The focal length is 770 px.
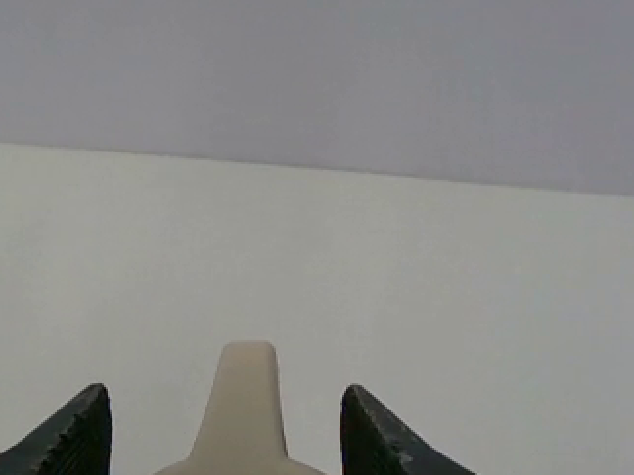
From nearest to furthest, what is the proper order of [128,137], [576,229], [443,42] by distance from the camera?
[443,42]
[576,229]
[128,137]

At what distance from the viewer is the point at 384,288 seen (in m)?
0.53

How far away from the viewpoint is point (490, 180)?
1.944ft

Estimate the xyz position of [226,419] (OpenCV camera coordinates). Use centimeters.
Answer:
(-1.3, 2.7, 11.0)

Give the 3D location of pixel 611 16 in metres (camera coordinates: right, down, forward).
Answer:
(0.175, -0.131, 0.486)

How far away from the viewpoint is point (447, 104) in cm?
54.7

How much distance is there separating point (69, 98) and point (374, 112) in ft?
0.76

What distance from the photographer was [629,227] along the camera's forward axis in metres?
0.57

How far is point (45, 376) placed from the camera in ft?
1.58

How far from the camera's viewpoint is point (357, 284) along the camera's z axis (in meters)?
0.53

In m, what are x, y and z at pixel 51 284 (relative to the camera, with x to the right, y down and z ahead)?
(-0.189, 0.033, 0.532)

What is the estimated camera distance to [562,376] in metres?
0.49

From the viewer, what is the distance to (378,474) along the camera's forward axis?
0.11m

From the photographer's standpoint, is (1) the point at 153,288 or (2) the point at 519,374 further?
(1) the point at 153,288

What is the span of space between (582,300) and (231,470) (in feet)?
1.52

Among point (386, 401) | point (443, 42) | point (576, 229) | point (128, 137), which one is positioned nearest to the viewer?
point (386, 401)

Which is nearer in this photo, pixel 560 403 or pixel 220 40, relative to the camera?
pixel 560 403

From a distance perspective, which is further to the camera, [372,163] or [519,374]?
[372,163]

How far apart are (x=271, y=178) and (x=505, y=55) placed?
0.627ft

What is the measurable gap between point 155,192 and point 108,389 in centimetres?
17.4

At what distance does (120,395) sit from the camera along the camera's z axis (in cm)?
47.4

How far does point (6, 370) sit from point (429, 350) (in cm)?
27.7

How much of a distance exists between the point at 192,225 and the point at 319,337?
0.14 m
